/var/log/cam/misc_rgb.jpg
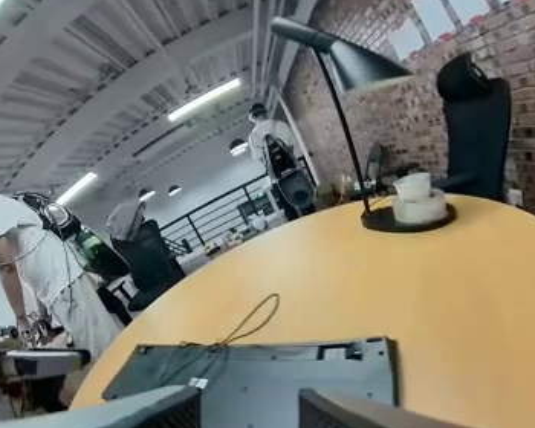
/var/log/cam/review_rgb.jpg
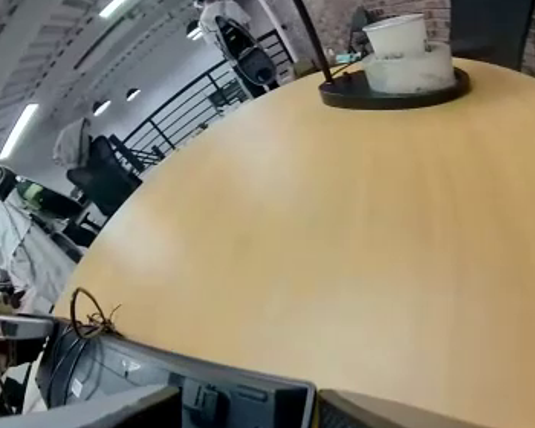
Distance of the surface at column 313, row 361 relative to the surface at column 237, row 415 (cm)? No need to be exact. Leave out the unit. 5
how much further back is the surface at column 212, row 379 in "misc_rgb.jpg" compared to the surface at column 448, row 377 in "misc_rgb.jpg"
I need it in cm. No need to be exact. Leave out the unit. 8
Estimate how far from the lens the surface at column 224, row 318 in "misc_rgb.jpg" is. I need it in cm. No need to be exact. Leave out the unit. 41
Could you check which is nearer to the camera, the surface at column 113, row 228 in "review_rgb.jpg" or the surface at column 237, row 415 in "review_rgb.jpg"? surface at column 237, row 415 in "review_rgb.jpg"
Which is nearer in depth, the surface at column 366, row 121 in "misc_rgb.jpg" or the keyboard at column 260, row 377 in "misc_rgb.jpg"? keyboard at column 260, row 377 in "misc_rgb.jpg"
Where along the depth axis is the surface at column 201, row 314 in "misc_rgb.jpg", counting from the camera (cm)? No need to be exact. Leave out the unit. 47
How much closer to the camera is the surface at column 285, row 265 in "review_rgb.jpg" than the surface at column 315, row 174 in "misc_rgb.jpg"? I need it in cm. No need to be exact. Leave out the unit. 515
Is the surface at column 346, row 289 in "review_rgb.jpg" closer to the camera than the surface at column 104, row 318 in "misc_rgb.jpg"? yes
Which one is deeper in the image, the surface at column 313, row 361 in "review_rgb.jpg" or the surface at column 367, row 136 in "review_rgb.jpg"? surface at column 367, row 136 in "review_rgb.jpg"
